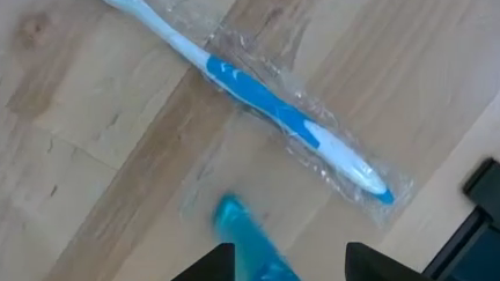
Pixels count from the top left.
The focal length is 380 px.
Along the approach vector, what's the offset from the TCP to the wrapped blue toothbrush at (251, 94)? Use cm. Roughly is fine.
=> 6
How far must I translate sideways so my jaws align with the wrapped blue toothbrush at (251, 94)? Use cm. Roughly is fine. Count right as positive.
=> -1
In this wrist-cam shot, should you move up or down to point straight at the wrapped blue toothbrush at (251, 94)?
=> up
